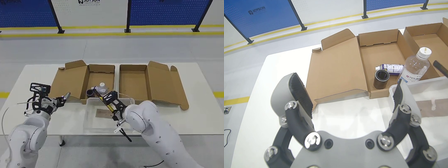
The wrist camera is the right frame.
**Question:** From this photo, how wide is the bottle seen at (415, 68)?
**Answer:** 6.5 centimeters

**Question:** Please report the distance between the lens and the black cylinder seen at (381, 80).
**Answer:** 34.4 centimeters

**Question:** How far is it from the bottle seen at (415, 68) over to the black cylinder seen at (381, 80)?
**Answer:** 10.9 centimeters

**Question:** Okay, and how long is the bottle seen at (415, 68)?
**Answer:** 11.2 centimeters

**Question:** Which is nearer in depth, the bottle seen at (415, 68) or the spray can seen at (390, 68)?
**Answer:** the bottle

